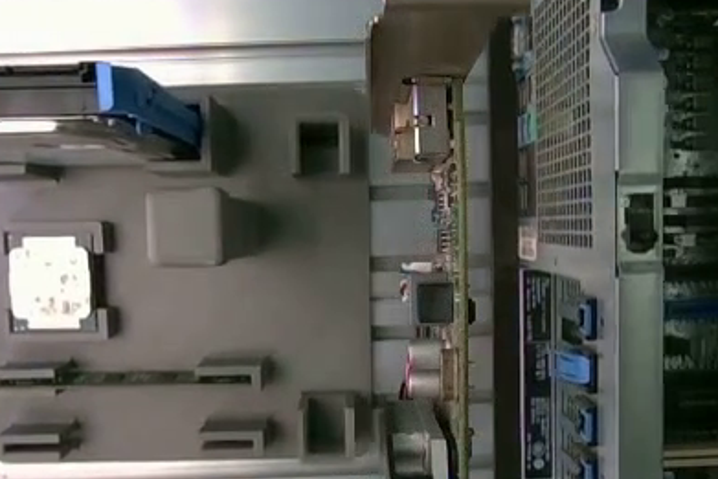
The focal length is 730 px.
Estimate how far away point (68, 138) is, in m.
0.270
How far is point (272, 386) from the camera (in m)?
0.411
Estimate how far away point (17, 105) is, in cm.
24.8
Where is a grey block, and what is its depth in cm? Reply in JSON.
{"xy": [197, 226], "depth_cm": 26.3}
